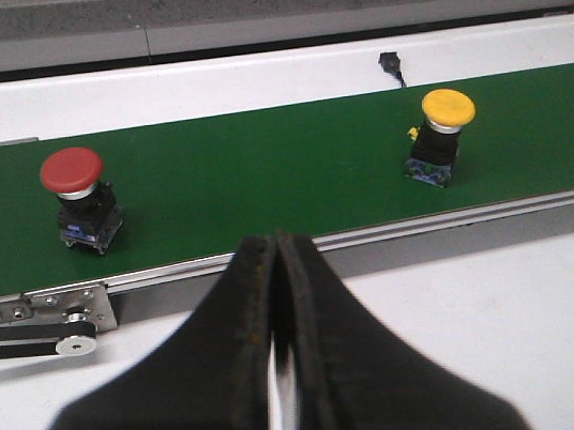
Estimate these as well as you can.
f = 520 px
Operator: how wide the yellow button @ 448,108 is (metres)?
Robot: 0.038 m
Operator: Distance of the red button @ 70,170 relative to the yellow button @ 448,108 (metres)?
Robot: 0.270 m
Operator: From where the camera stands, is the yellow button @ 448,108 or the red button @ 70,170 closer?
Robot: the red button
